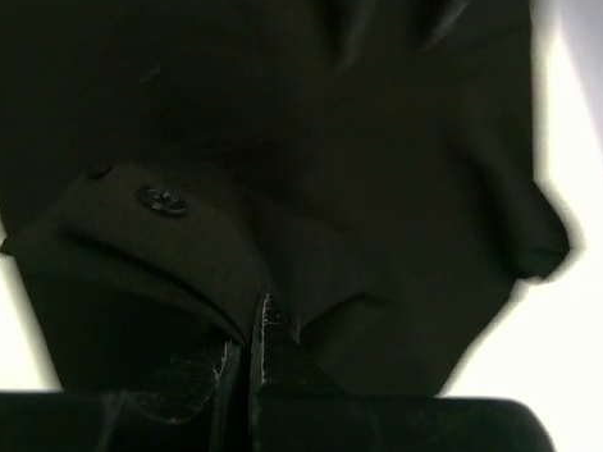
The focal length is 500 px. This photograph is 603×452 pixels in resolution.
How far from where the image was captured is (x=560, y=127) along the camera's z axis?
539 millimetres

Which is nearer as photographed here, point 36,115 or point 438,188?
point 36,115

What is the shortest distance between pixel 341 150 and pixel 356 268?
0.097 meters

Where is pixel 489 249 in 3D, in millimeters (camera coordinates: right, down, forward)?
(175, 22, 479)

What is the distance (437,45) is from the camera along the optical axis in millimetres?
468

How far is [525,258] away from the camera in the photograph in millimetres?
470

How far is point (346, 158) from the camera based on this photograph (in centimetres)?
41.9

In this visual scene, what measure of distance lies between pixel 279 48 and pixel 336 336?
23.3cm

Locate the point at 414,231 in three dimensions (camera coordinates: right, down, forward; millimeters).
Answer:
(98, 5, 444)

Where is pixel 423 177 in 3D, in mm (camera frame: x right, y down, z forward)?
(107, -43, 452)

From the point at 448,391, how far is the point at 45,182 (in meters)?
0.371

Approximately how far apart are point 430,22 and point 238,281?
0.527ft

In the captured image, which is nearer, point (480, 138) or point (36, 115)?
point (36, 115)

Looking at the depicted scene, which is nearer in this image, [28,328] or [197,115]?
[28,328]

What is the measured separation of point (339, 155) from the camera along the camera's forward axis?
1.368 ft

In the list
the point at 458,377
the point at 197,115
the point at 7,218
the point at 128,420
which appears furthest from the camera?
the point at 458,377

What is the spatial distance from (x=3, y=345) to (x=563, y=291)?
1.659 ft

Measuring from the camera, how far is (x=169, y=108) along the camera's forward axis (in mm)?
358

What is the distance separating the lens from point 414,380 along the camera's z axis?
0.432m

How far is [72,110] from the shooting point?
329 mm

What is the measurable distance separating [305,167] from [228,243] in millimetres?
262

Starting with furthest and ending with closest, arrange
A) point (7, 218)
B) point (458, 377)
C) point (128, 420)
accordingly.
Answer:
1. point (458, 377)
2. point (7, 218)
3. point (128, 420)

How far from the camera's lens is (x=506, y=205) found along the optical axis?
18.33 inches
